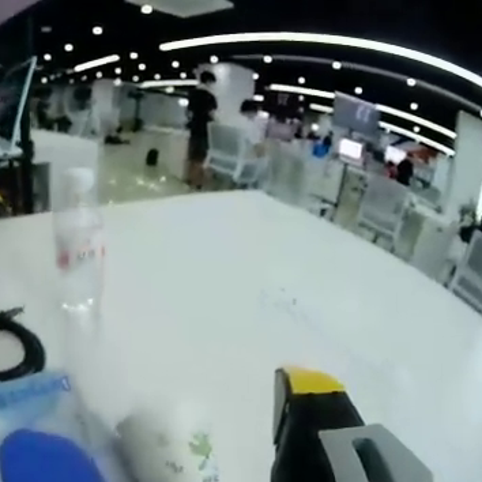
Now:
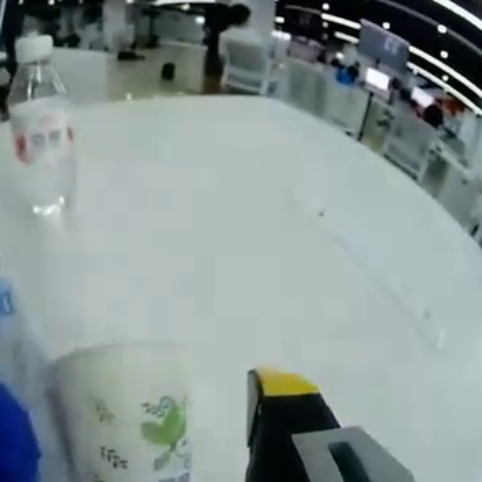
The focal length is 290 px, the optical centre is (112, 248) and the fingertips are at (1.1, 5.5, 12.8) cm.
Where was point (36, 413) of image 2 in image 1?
[100, 459]
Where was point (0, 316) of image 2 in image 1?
[61, 392]
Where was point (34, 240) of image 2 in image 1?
[69, 331]
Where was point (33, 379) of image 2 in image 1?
[95, 436]
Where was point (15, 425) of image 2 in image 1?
[86, 468]
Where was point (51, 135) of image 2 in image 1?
[89, 253]
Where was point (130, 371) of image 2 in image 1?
[179, 413]
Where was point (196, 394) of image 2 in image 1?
[215, 434]
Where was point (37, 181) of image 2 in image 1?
[74, 287]
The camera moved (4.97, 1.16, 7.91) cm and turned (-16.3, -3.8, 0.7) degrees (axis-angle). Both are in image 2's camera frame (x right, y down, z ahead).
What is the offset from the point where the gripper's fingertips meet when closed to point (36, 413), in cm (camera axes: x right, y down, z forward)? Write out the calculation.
Same point in image 1: (100, 459)
Lens distortion: too large to triangulate
Depth ≈ 14.2 cm
Right of the camera ≈ -4.3 cm
Down from the camera ≈ 9.4 cm
From the fingertips = (right, down, depth) - fingertips = (-4.3, 9.4, 14.2) - (1.1, 5.5, 12.8) = (-5.4, 3.9, 1.4) cm
Is that point where the fingertips would close? no
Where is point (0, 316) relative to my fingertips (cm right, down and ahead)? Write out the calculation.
Same point in image 1: (61, 392)
Lens distortion: large, but it mostly cancels out here
With the camera's turn undone = (61, 392) rotated by (16.3, 3.8, -0.7) degrees = (86, 299)
Shift in x = 86 - 0 = 86 px
Pixels from centre = 86 - 112 = -26 px
Depth = (focal length · move right - pixels from centre · move ahead) / shift = (290 · 4.97 - (-26) · 7.91) / 86 = (1441.3 - (-205.66)) / 86 = 1646.96 / 86 = 19.2 cm
Right of the camera ≈ -8.0 cm
Down from the camera ≈ 4.9 cm
From the fingertips = (right, down, depth) - fingertips = (-8.0, 4.9, 19.2) - (1.1, 5.5, 12.8) = (-9.1, -0.6, 6.4) cm
Is that point where the fingertips would close? no
